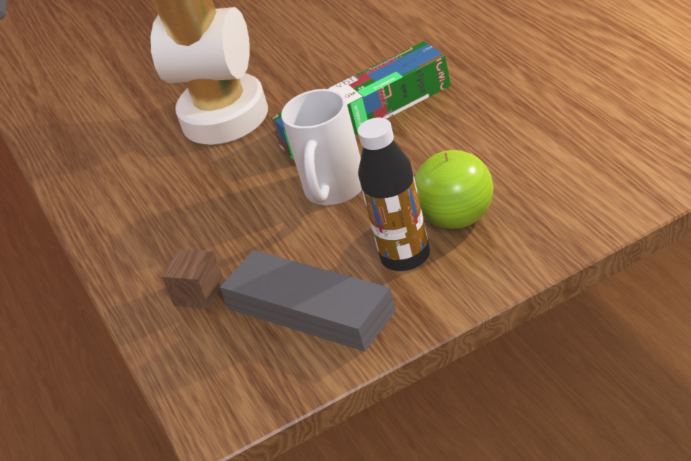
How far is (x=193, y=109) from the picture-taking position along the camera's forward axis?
1415 millimetres

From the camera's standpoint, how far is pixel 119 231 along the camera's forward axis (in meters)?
1.327

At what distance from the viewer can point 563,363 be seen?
210.8 centimetres

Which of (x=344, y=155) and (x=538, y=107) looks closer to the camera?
(x=344, y=155)

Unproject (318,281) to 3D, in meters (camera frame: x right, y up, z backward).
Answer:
(-0.025, -0.047, -1.154)

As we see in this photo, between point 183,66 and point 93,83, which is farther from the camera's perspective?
point 93,83

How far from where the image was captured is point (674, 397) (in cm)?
200.1

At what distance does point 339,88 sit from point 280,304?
324mm

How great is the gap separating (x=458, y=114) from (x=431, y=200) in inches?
8.38

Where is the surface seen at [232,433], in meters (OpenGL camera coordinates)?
(-0.097, -0.175, -1.072)

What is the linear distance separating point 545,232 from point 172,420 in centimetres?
39.0

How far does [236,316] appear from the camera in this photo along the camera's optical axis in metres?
1.185

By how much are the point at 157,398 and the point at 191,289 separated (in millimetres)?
119

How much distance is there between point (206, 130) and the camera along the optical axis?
1.396 metres

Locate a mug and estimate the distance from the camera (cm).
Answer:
(323,145), 123.6 cm

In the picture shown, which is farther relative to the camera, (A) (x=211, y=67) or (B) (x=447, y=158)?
(A) (x=211, y=67)

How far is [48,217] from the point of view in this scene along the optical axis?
4.516ft

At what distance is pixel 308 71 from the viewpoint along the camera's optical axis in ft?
4.888
